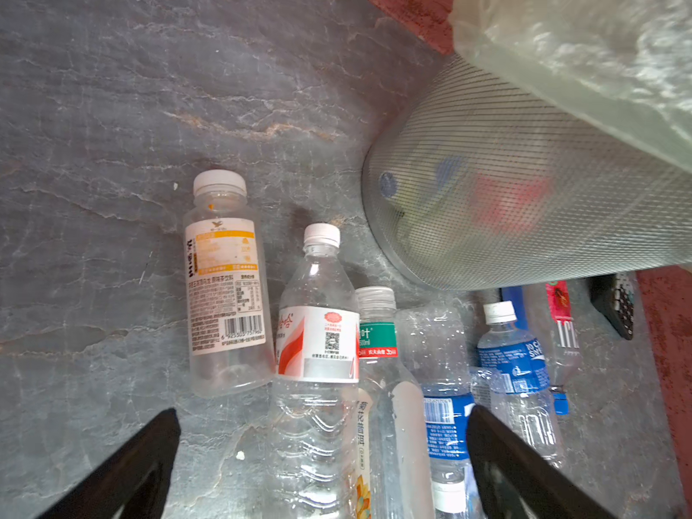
* **real distance the green-banded bottle at (377, 336) to the blue-labelled bottle at (511, 360):** 6.8 inches
* **est. distance the black calculator at (613, 310) to the red-and-white-labelled bottle at (317, 341):** 22.6 inches
* **lens-to-orange-labelled bottle at (225, 288) distance:** 7.4 inches
